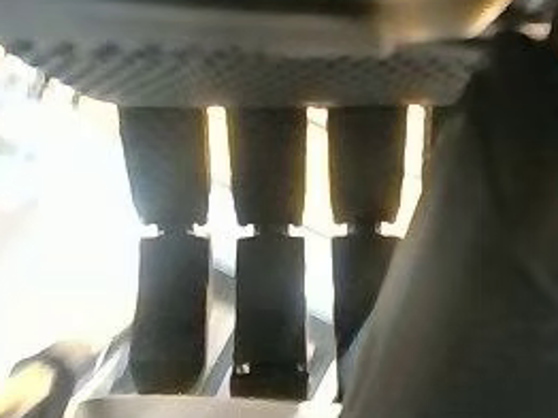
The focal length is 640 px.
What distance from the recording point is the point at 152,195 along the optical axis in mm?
132

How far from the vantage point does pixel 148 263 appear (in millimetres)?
134

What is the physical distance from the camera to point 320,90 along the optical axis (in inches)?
3.36

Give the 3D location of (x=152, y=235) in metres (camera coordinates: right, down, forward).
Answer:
(-0.026, 0.006, 0.136)

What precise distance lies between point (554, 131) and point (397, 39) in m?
0.02

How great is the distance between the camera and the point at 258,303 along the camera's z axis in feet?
0.44

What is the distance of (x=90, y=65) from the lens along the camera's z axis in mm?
78

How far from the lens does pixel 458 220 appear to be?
51mm

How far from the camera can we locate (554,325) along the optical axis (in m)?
0.04

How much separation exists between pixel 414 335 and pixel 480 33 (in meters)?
0.03

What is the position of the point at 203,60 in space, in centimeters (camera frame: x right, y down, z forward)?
(-0.8, -1.7, 7.9)

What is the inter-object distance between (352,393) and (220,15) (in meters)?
0.04

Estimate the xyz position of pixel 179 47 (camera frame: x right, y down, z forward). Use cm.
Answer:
(-0.9, -1.5, 6.8)

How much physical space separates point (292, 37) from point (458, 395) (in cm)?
3.4

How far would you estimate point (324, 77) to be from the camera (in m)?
0.08

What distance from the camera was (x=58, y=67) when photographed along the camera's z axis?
0.07 metres
